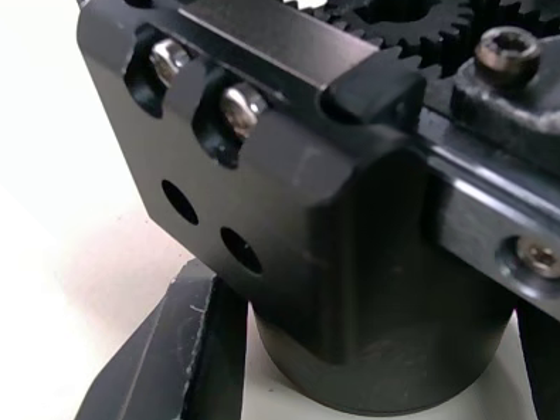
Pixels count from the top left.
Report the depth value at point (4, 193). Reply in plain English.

Seen from the camera, point (4, 193) lies at a depth of 0.134 m.

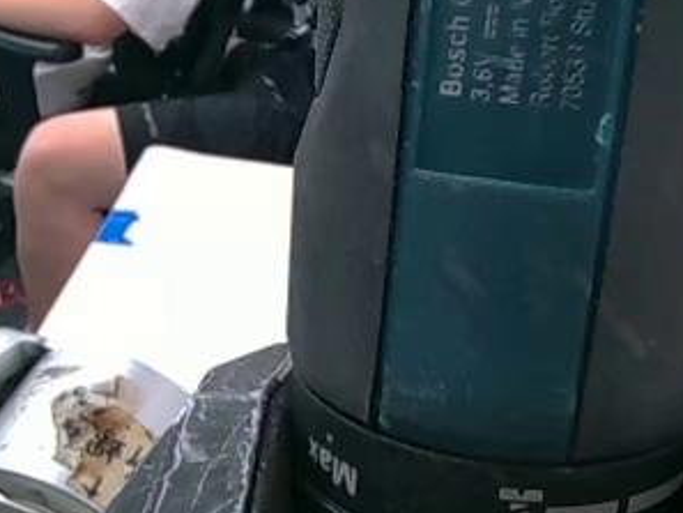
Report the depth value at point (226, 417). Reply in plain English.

Seen from the camera, point (226, 417) lies at a depth of 0.074 m.

